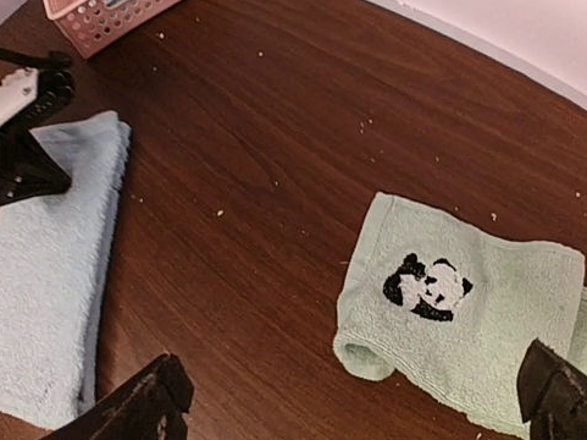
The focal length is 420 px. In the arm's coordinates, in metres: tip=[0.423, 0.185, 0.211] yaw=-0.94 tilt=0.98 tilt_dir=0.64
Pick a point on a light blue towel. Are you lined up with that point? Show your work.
Light blue towel: at (25, 366)
Spot straight below the gripper: (360, 390)
Gap right in the picture ≈ -0.289 m
Gap up in the picture ≈ -0.018 m (measured in the arm's xy plane; from this camera angle, the point appears above the landing spot)
Picture right, in the arm's axes = (cos(yaw), sin(yaw)) = (cos(-0.94), sin(-0.94)) = (0.590, -0.808)
Picture up, in the arm's axes = (-sin(yaw), cos(yaw)) = (0.808, 0.590)
Move = gap right * picture right + gap up * picture up = -0.289 * (0.590, -0.808) + (-0.018) * (0.808, 0.590) = (-0.185, 0.223) m
New position = tip + move = (0.423, 0.185) + (-0.185, 0.223) = (0.238, 0.408) m
Length of the move = sqrt((-0.185)^2 + 0.223^2) = 0.290 m
Lined up (within 0.02 m)? 0.290 >= 0.02, so no
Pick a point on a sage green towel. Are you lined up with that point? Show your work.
Sage green towel: at (446, 303)
Spot straight below the gripper: (360, 390)
Gap right in the picture ≈ 0.059 m
Gap up in the picture ≈ 0.057 m
Picture right, in the arm's axes = (cos(yaw), sin(yaw)) = (cos(-0.94), sin(-0.94)) = (0.590, -0.808)
Picture up, in the arm's axes = (-sin(yaw), cos(yaw)) = (0.808, 0.590)
Move = gap right * picture right + gap up * picture up = 0.059 * (0.590, -0.808) + 0.057 * (0.808, 0.590) = (0.081, -0.014) m
New position = tip + move = (0.423, 0.185) + (0.081, -0.014) = (0.504, 0.171) m
Length of the move = sqrt(0.081^2 + (-0.014)^2) = 0.082 m
Lined up (within 0.02 m)? 0.082 >= 0.02, so no
